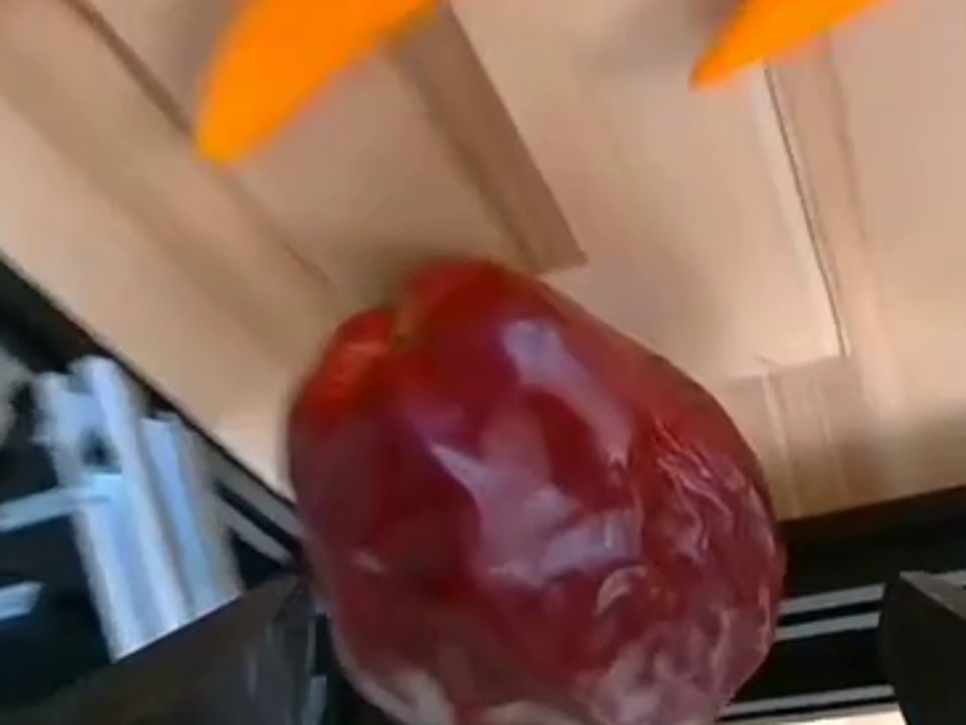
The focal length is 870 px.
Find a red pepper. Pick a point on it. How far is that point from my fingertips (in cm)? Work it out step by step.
Where the fingertips would meet: at (619, 612), depth ≈ 10.9 cm
Red pepper: at (545, 551), depth ≈ 11.0 cm
Forward = object depth - fingertip depth = 11.0 - 10.9 = 0.1 cm
Right of the fingertips ≈ -0.9 cm
Down from the fingertips ≈ -0.8 cm
Straight-line distance = sqrt(forward^2 + right^2 + down^2) = sqrt(0.1^2 + (-0.9)^2 + (-0.8)^2) = 1.2 cm
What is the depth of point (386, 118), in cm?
13.2
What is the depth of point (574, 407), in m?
0.113
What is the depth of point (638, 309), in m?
0.162
